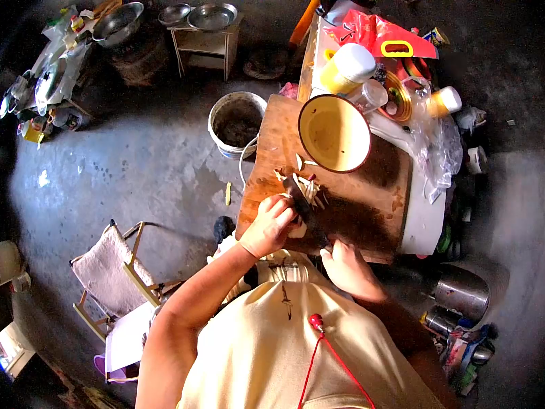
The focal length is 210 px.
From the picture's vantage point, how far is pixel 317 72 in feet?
1.656

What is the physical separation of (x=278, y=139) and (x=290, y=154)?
0.044 meters

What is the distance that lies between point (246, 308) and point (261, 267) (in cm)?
20.3

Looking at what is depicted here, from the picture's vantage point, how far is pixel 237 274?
1.251 feet

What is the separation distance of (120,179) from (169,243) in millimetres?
585

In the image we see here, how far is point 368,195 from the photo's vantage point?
524 mm

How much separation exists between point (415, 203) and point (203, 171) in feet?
3.823

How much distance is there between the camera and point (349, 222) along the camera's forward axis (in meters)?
0.516

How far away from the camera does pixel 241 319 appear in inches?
8.47

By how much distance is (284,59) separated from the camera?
1.315 m

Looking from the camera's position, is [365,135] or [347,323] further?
[365,135]

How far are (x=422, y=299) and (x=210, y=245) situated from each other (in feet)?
9.024

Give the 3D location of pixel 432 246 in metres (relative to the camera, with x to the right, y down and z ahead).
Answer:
(0.614, 0.161, 0.622)

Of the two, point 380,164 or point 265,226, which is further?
point 380,164

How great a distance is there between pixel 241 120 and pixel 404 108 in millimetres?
859

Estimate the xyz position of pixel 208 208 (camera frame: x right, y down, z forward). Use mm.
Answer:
(-412, 26, 1299)

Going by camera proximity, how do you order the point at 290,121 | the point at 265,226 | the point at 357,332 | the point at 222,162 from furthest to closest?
1. the point at 222,162
2. the point at 290,121
3. the point at 265,226
4. the point at 357,332

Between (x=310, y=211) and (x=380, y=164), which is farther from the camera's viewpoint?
(x=380, y=164)

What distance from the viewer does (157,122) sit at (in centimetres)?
121.4

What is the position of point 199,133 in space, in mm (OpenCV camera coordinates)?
(-485, -470, 1267)

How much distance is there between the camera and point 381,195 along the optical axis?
1.751 ft

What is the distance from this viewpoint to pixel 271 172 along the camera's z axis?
1.525 feet

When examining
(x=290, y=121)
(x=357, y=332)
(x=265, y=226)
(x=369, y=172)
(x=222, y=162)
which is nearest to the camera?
(x=357, y=332)
